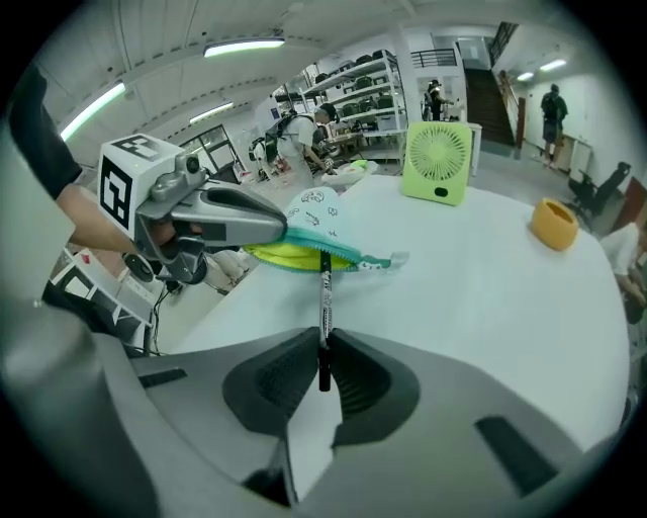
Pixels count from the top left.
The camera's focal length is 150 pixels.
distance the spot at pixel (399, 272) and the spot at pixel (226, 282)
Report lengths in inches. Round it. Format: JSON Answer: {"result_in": 64}
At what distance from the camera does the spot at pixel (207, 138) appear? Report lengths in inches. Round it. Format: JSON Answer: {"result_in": 141}
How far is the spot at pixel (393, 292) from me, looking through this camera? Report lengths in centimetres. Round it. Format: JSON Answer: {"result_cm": 17}
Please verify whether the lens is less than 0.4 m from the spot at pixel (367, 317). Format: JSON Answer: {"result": true}
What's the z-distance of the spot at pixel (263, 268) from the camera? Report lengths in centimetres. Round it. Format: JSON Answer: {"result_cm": 28}
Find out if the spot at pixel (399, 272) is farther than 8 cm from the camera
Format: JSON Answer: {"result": true}
